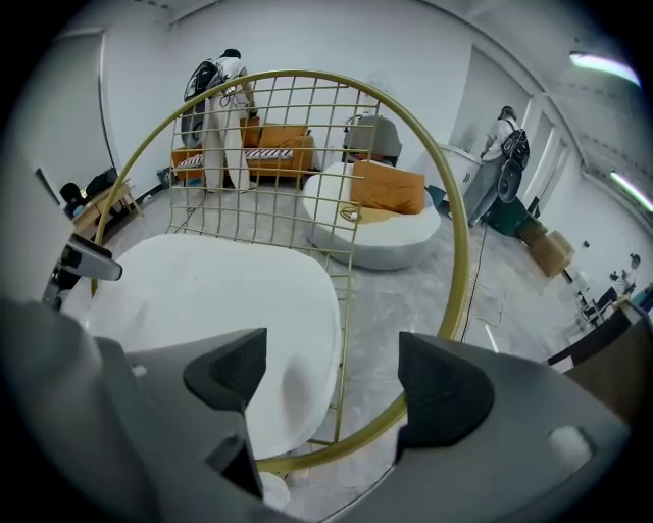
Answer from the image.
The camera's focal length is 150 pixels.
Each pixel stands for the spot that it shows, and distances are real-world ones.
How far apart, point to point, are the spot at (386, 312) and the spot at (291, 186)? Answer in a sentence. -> My estimate is 1.57 meters.
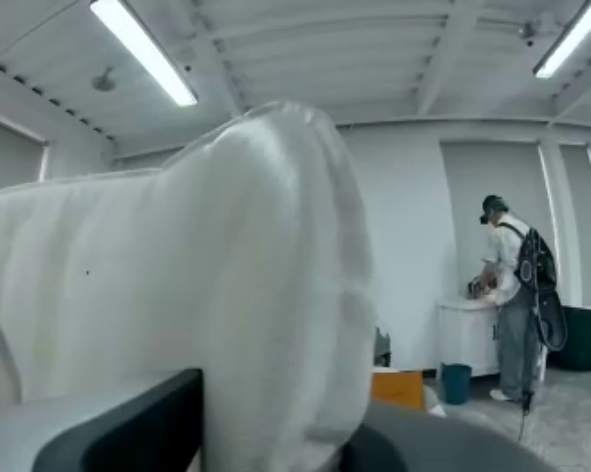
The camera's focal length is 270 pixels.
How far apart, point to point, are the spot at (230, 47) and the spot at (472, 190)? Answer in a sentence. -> My estimate is 2.78 meters.
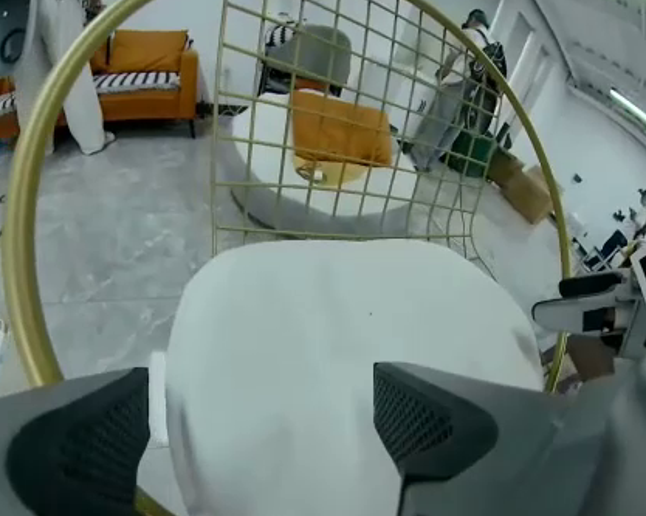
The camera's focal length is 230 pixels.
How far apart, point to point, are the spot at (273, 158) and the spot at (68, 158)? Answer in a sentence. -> My estimate is 1.16 meters.
